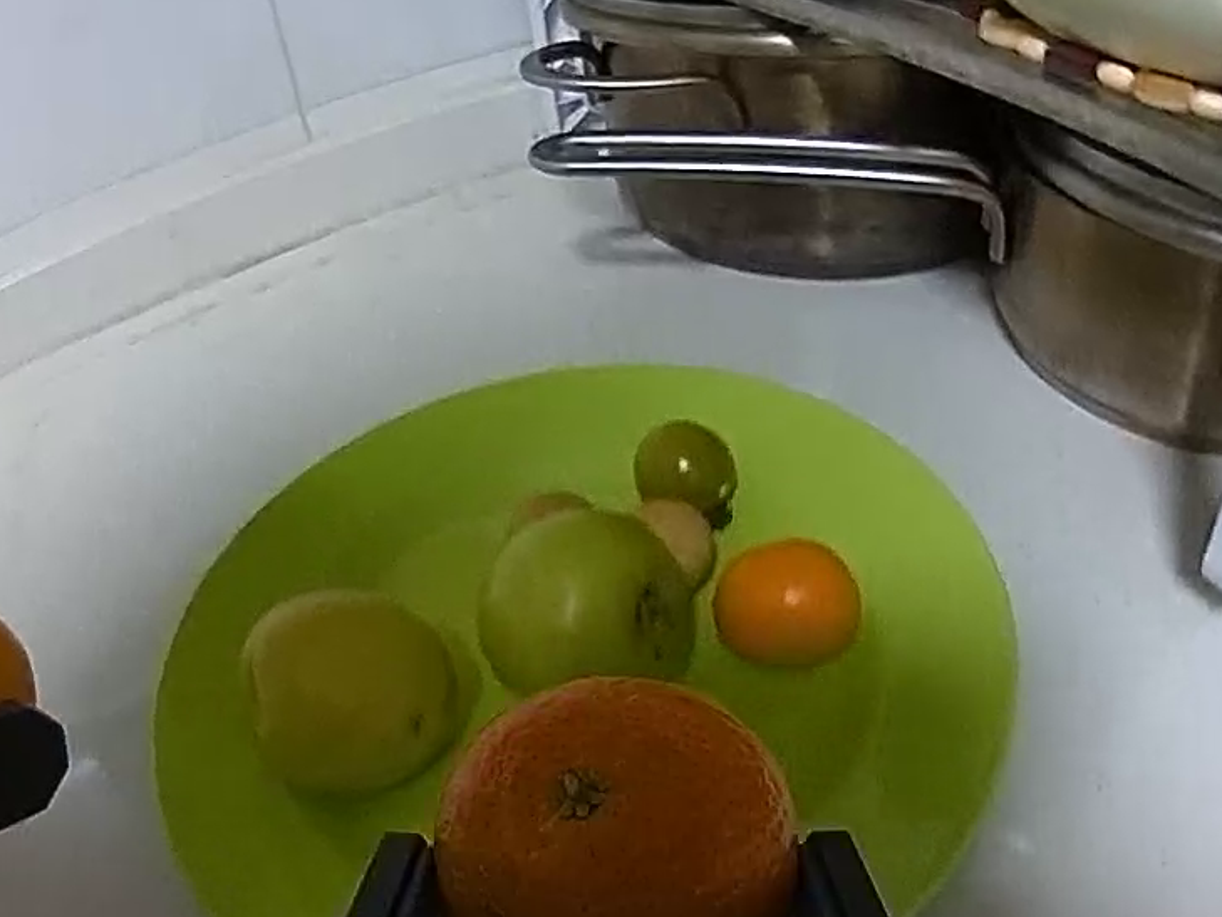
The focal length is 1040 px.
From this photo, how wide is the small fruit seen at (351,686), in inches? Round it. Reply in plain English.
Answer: The small fruit seen at (351,686) measures 2 inches across.
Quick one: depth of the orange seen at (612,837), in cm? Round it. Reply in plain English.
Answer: The camera is separated from the orange seen at (612,837) by 10 centimetres.
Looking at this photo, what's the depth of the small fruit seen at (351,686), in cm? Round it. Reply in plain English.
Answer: From where the picture was taken, the small fruit seen at (351,686) is about 22 centimetres away.
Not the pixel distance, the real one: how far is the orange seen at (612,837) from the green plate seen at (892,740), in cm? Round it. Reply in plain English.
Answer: Taking depth into account, the orange seen at (612,837) and the green plate seen at (892,740) are 14 centimetres apart.
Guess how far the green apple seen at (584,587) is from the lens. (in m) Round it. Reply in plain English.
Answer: Measured from the camera, the green apple seen at (584,587) is 0.23 metres away.
